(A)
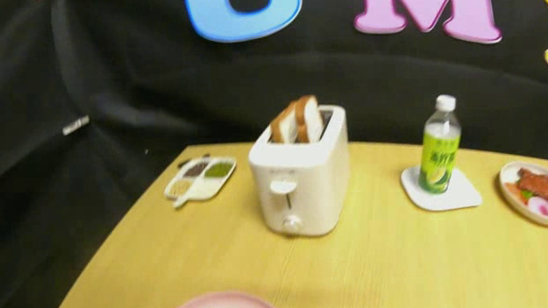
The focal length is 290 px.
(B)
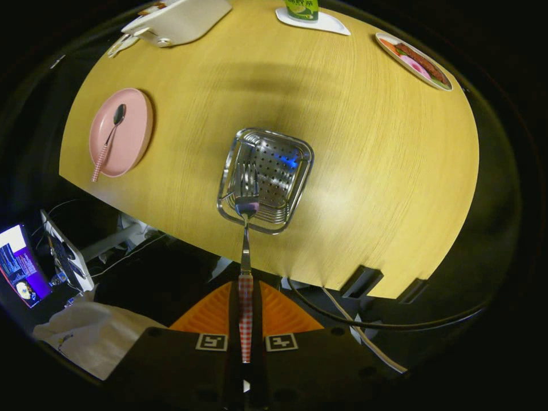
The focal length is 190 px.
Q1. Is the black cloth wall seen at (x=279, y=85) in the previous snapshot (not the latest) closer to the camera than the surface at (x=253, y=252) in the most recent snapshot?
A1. No

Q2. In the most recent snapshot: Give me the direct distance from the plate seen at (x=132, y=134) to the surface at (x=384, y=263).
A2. 54.5cm

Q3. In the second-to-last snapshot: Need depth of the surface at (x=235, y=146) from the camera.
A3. 88.5cm

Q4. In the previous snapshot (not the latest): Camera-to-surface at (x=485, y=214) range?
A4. 43.2cm

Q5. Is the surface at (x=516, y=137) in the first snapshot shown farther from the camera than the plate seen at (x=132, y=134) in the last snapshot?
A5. Yes

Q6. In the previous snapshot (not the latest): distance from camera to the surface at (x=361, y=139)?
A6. 75.9cm

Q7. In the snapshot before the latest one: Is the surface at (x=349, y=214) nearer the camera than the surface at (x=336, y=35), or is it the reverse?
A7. The surface at (x=349, y=214)

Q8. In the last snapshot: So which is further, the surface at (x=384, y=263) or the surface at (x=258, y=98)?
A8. The surface at (x=384, y=263)

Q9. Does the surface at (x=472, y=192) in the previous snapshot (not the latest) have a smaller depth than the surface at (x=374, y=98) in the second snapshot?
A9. No

